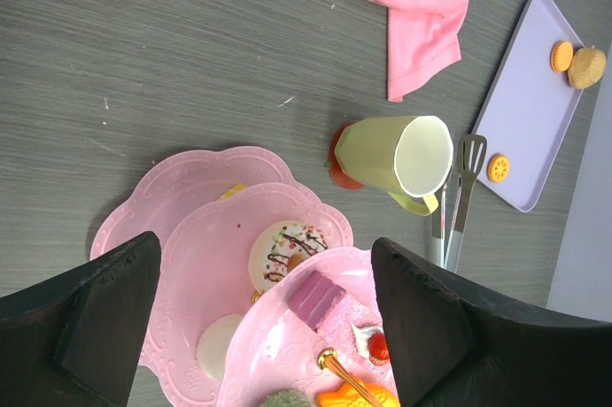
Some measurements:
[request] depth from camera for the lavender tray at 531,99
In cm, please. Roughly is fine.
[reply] Roughly 63 centimeters from the viewpoint.
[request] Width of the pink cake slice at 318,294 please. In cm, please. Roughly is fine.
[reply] Approximately 2 centimeters.
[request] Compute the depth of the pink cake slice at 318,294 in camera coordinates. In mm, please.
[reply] It's 203 millimeters away.
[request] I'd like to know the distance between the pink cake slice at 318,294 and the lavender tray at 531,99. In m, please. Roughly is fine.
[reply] The distance is about 0.63 meters.
